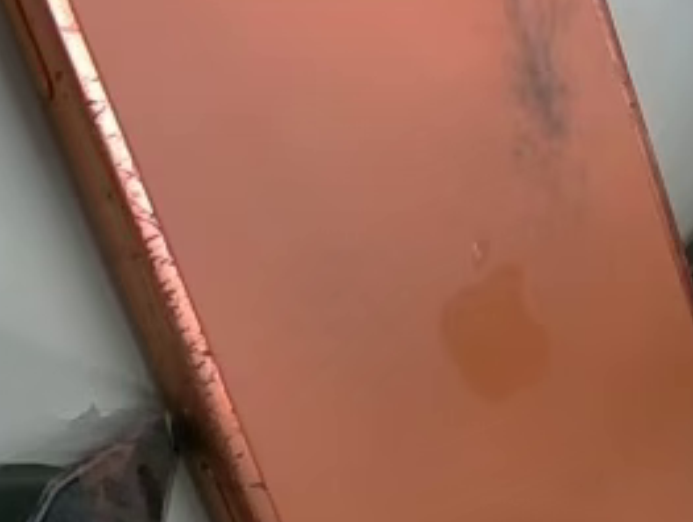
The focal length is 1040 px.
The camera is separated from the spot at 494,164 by 115mm.
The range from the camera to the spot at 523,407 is 113mm.
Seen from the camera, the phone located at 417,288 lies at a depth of 107mm.
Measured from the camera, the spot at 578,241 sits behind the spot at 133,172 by 30mm.
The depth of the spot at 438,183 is 110mm.
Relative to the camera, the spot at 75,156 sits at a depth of 93mm.
